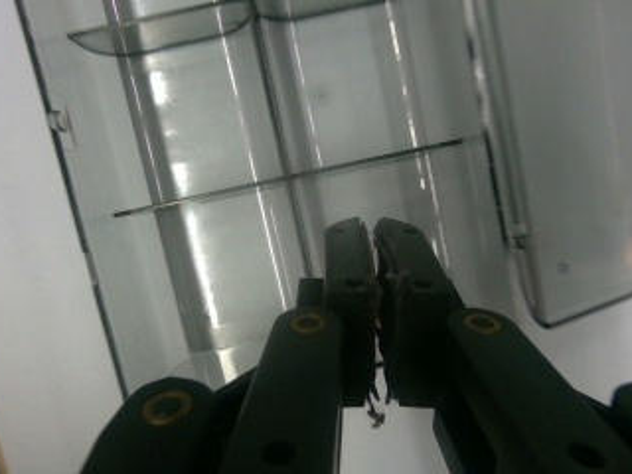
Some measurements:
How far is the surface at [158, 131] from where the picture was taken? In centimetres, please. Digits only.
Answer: 16.4
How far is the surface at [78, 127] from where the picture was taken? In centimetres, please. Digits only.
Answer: 16.5
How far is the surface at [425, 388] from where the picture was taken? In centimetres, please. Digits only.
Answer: 7.9
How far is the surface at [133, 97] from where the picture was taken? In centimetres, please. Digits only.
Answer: 16.3
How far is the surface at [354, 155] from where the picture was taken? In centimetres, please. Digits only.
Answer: 16.5
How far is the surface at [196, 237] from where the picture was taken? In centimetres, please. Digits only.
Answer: 17.0
